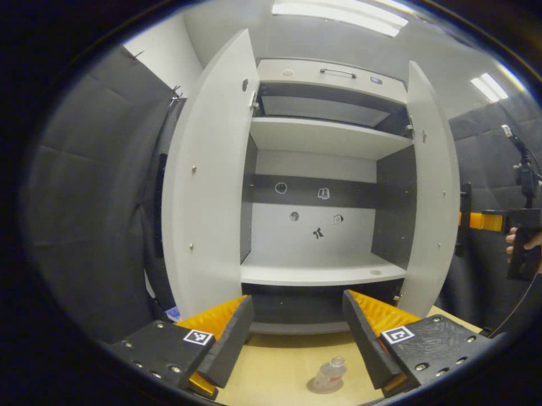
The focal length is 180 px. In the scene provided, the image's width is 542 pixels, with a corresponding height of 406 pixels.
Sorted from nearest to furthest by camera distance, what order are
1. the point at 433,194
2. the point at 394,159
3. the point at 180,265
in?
the point at 180,265
the point at 433,194
the point at 394,159

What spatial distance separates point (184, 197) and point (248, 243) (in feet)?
1.61

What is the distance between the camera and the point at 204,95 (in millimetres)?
182

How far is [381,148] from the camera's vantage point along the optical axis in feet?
1.75

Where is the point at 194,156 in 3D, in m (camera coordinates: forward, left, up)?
(0.201, 0.095, 0.064)

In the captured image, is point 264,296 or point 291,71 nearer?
point 291,71

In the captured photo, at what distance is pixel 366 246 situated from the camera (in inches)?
26.94

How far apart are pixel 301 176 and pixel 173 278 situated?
0.61 m

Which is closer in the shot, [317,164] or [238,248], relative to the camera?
[238,248]

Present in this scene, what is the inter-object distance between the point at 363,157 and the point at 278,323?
776mm

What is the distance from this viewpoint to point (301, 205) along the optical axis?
2.284ft

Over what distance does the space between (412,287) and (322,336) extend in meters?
0.36

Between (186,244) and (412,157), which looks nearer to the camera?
(186,244)

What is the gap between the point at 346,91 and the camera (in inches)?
17.42

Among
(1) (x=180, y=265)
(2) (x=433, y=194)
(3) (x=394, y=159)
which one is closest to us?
(1) (x=180, y=265)

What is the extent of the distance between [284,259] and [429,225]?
0.48 m

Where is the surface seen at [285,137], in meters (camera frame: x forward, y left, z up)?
(0.557, -0.043, 0.246)

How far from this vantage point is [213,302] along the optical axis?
247mm

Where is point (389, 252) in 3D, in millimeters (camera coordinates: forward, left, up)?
(520, -419, -204)

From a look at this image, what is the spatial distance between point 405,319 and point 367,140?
1.860 feet

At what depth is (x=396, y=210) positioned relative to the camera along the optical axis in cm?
51.8

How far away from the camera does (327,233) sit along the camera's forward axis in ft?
2.27

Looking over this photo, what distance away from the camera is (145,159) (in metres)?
0.95
